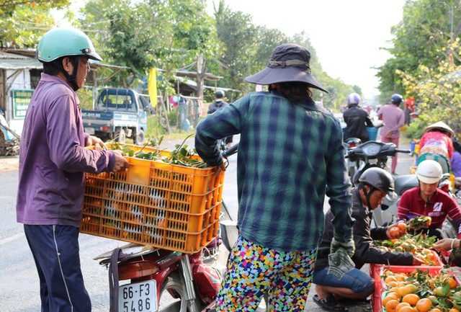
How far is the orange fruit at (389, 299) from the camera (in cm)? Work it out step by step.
Opposite edges: (382, 302), (398, 301)
Physical span ≈ 11.8 cm
Apparent span = √((398 - 382)² + (302 - 301)²) = 16 px
Focal length ≈ 550 px
Distance = focal length × physical span / apparent span = 550 × 11.8 / 16 = 405.6 cm
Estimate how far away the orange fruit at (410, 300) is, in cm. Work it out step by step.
Opposite edges: (402, 299), (419, 299)
Physical span ≈ 12.2 cm
Apparent span = 419 - 402 = 17 px
Distance = focal length × physical span / apparent span = 550 × 12.2 / 17 = 394.7 cm
